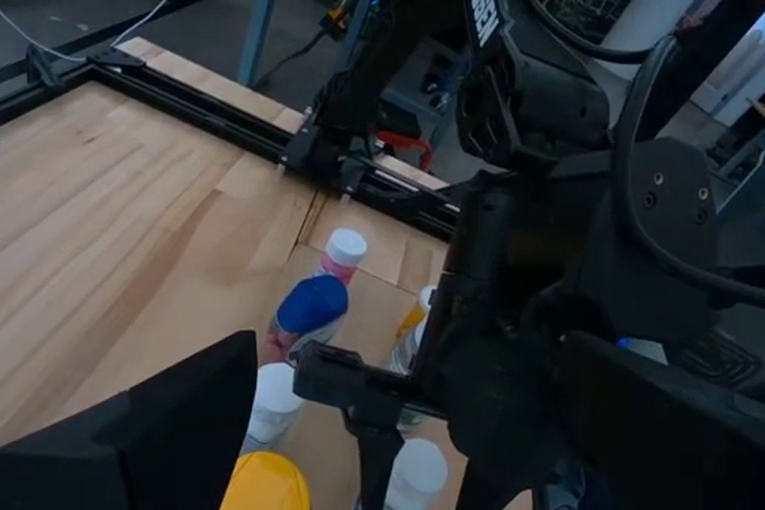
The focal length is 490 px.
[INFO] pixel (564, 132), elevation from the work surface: 35 cm
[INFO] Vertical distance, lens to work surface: 42 cm
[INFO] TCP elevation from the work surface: 34 cm
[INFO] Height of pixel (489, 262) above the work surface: 29 cm
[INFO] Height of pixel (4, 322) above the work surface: 0 cm
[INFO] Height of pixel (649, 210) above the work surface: 36 cm
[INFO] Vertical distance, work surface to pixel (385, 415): 22 cm
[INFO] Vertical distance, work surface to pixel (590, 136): 35 cm
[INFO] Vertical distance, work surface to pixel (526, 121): 35 cm
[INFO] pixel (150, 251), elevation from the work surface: 0 cm
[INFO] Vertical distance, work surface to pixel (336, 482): 4 cm
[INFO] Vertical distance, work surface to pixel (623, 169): 37 cm
